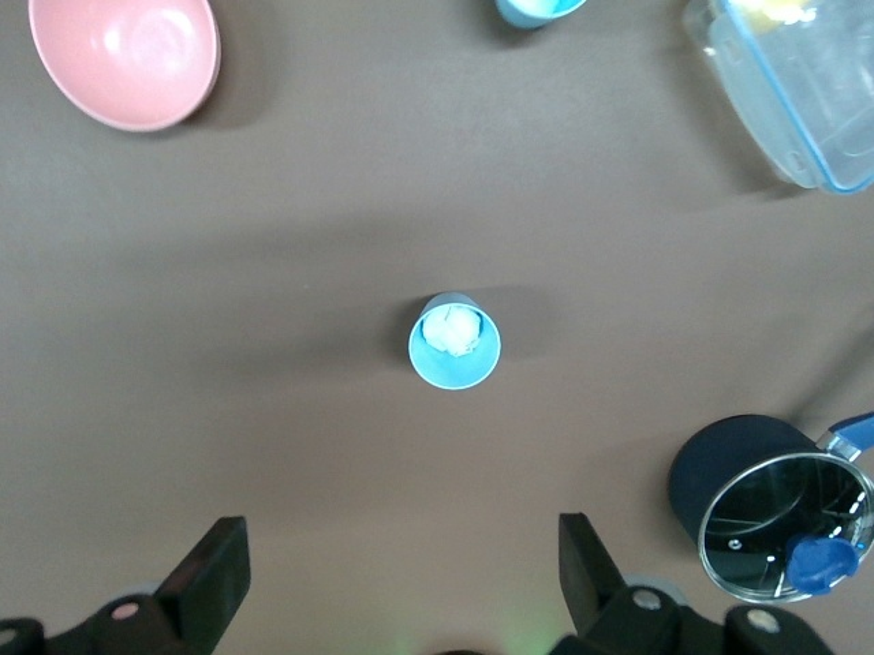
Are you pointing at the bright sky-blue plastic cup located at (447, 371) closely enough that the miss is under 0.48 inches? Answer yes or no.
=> no
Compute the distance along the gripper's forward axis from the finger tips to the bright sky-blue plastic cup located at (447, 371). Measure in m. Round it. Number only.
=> 0.33
